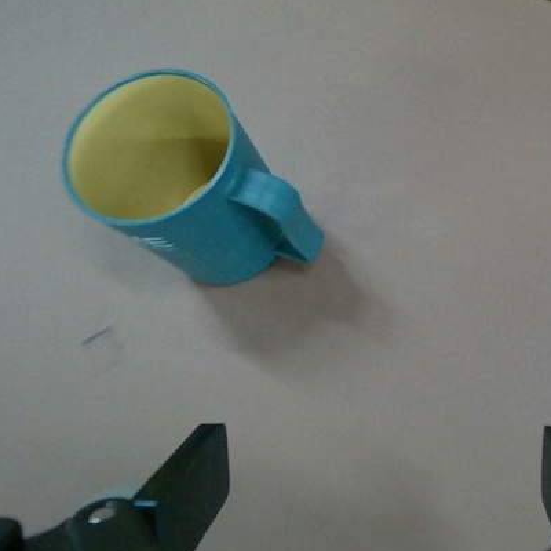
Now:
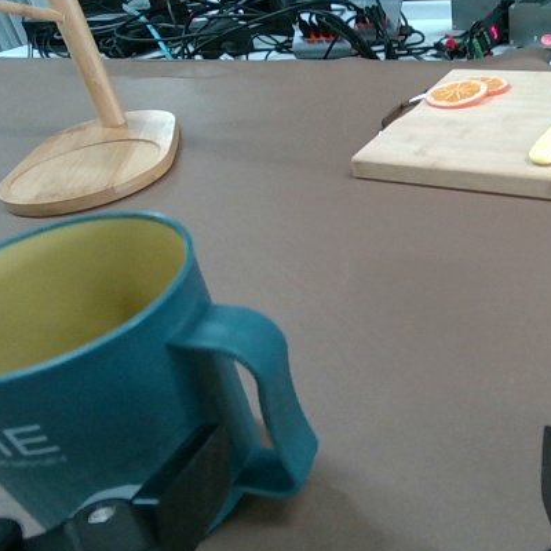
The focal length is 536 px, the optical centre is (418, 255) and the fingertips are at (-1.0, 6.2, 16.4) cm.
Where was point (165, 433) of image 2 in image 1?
[230, 237]
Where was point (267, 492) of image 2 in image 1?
[292, 257]
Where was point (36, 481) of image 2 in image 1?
[162, 254]
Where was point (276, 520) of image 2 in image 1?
[299, 271]
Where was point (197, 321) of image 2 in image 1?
[241, 182]
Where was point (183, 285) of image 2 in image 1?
[231, 160]
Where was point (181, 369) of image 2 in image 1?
[234, 208]
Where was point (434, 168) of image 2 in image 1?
out of view
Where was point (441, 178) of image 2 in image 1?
out of view
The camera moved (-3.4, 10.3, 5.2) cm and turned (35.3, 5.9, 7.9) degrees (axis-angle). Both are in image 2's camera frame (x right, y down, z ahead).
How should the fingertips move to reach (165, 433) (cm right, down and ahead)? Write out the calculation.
In image 1: (230, 237)
Lens distortion: small
Corrected for the turn = (230, 237) rotated by (-35.3, -5.9, -7.9) degrees = (140, 659)
Disparity in y = 659 - 433 = 226 px
Pixels from centre = 659 - 255 = 404 px
Depth = (focal length * move down - pixels from centre * move ahead) / disparity = (536 * 10.3 - 404 * 5.2) / 226 = (5520.8 - 2100.8) / 226 = 3420 / 226 = 15.1 cm
Right of the camera = (x - centre x) * depth / focal length = (165 - 418) * 15.1 / 536 = -7.1 cm
Down from the camera = (y - centre y) * depth / focal length = (433 - 255) * 15.1 / 536 = 5.0 cm
From the fingertips = (right, down, depth) - fingertips = (-7.1, 5.0, 15.1) - (-1.0, 6.2, 16.4) = (-6.1, -1.2, -1.3) cm
Between the fingers? no
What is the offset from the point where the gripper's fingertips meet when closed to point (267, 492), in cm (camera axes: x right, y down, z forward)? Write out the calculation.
In image 1: (292, 257)
Lens distortion: small
Corrected for the turn = (292, 257) rotated by (-35.3, -5.9, -7.9) degrees = (221, 674)
Disparity in y = 674 - 492 = 182 px
Pixels from centre = 674 - 255 = 419 px
Depth = (focal length * move down - pixels from centre * move ahead) / disparity = (536 * 10.3 - 419 * 5.2) / 182 = (5520.8 - 2178.8) / 182 = 3342 / 182 = 18.4 cm
Right of the camera = (x - centre x) * depth / focal length = (267 - 418) * 18.4 / 536 = -5.2 cm
Down from the camera = (y - centre y) * depth / focal length = (492 - 255) * 18.4 / 536 = 8.1 cm
From the fingertips = (right, down, depth) - fingertips = (-5.2, 8.1, 18.4) - (-1.0, 6.2, 16.4) = (-4.2, 1.9, 2.0) cm
Between the fingers? no
